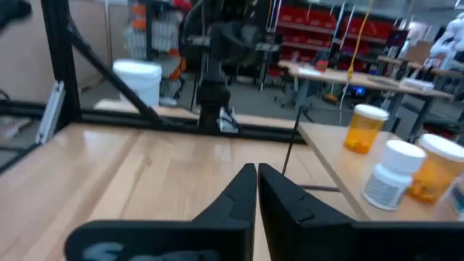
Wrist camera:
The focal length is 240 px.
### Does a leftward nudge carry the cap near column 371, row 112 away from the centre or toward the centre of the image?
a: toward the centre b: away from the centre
a: toward the centre

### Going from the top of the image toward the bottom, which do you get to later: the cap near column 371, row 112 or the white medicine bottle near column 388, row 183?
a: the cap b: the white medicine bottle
b: the white medicine bottle

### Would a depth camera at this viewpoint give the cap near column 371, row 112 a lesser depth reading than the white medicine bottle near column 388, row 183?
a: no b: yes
a: no

